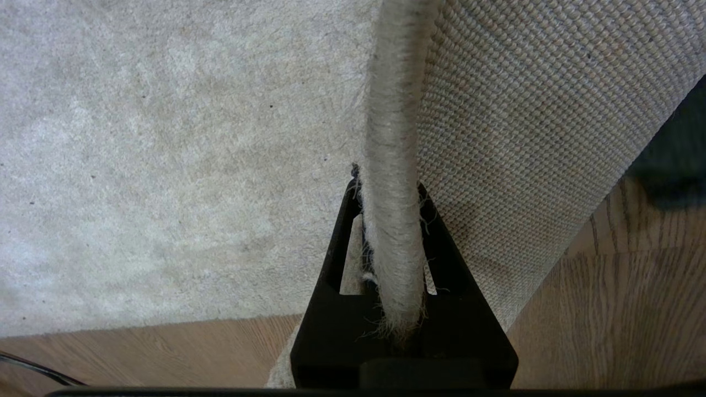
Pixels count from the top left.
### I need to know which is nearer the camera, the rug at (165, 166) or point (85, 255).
For the rug at (165, 166) versus point (85, 255), closer to the camera is the rug at (165, 166).

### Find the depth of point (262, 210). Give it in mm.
The z-distance from the camera to point (262, 210) is 340 mm.

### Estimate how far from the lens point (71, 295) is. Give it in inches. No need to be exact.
The depth of point (71, 295) is 19 in.

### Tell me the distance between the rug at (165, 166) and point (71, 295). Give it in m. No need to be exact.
The vector from the rug at (165, 166) to point (71, 295) has a length of 0.30 m.

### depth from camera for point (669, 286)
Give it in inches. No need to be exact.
Point (669, 286) lies at roughly 13 in from the camera.

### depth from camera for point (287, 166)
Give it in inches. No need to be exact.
Along the camera's viewing axis, point (287, 166) is 12 in out.

